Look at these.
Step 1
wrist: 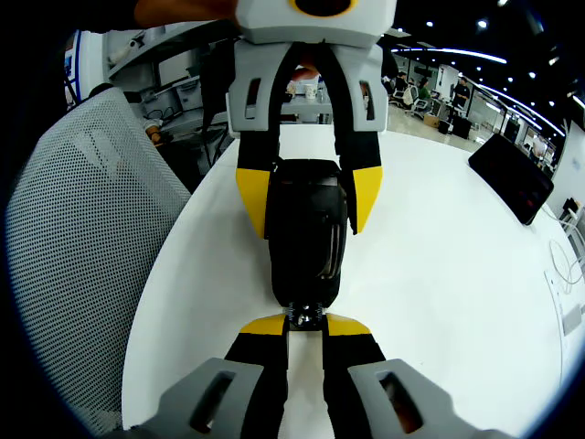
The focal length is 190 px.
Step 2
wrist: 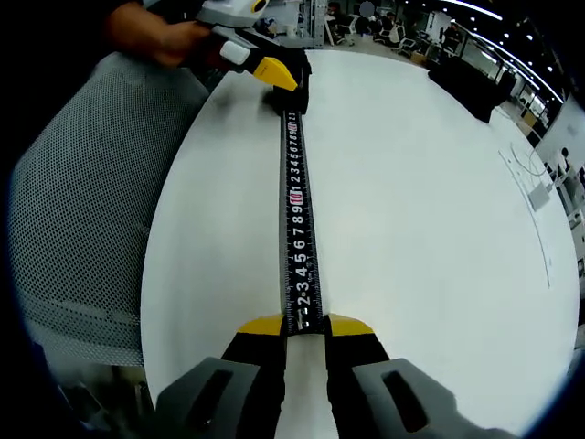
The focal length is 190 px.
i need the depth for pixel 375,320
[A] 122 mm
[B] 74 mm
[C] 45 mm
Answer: A
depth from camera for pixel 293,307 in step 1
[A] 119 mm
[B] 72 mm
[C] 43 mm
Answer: A
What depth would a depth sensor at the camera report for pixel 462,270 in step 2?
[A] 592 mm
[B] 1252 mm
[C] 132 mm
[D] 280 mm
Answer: C
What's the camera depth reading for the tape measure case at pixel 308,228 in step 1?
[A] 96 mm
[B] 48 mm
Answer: A
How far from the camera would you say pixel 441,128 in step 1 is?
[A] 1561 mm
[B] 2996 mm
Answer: B
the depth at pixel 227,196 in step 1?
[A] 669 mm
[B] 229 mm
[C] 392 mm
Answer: B
